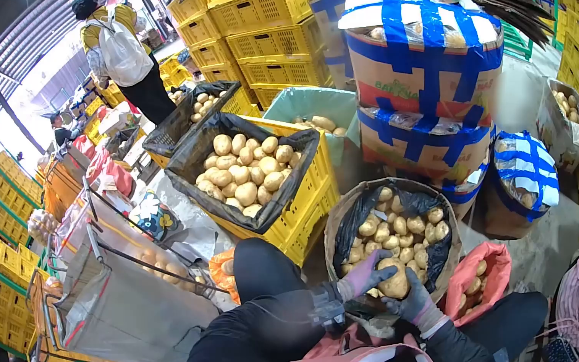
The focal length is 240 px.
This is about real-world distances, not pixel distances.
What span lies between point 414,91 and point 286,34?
0.925 m

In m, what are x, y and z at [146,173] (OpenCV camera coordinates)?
(-1.309, -0.064, 1.873)

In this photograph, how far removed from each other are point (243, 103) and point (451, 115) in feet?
3.938

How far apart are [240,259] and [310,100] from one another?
0.978m

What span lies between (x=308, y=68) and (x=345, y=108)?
355 mm

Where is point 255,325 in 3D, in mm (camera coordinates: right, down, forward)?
(-65, 289, 401)

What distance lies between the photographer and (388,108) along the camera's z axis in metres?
0.627

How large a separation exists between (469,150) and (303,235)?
0.685 metres

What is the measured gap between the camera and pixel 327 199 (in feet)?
3.333

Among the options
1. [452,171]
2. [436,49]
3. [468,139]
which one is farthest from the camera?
[452,171]

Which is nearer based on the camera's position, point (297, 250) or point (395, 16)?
point (395, 16)

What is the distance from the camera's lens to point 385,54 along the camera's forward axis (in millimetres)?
452

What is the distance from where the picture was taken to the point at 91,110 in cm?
315.8

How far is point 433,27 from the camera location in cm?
34.6

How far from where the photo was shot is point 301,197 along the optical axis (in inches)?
32.68

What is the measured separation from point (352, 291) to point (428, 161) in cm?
45.9

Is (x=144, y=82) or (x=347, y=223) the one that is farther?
(x=144, y=82)

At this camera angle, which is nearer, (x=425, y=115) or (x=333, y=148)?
(x=425, y=115)

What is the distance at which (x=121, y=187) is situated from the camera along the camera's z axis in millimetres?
1663

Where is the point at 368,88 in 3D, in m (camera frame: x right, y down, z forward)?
(0.230, -0.266, 0.612)

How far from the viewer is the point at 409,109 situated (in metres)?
0.585

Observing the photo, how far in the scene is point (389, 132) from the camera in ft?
2.108

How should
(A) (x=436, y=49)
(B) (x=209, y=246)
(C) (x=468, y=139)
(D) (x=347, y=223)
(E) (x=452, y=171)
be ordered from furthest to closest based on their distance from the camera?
(B) (x=209, y=246) > (D) (x=347, y=223) > (E) (x=452, y=171) > (C) (x=468, y=139) > (A) (x=436, y=49)
